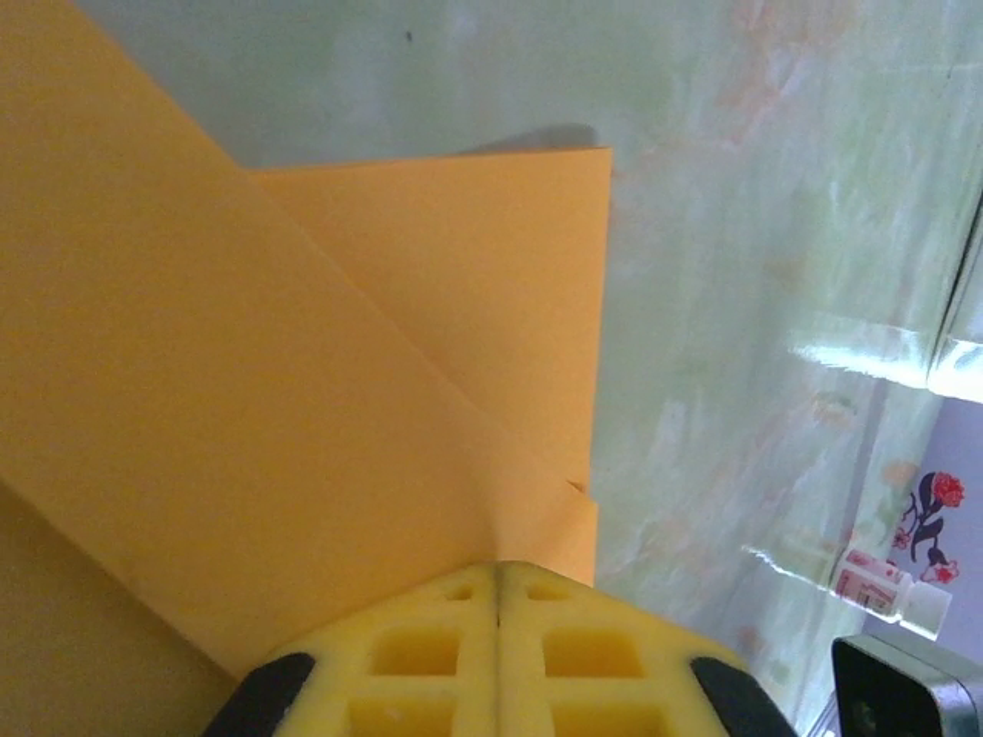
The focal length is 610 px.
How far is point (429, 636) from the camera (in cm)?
7.1
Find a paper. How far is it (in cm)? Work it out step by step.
Pixel: (223, 423)
Edges: (65, 535), (329, 258)
Span in pixels = √((329 − 65)² + (535 − 258)²) = 383 px
Real span ≈ 3.3 cm
Distance = focal length × real span / span in pixels = 610 × 3.3 / 383 = 5.3 cm
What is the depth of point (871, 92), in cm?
16.1
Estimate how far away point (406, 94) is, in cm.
6.0
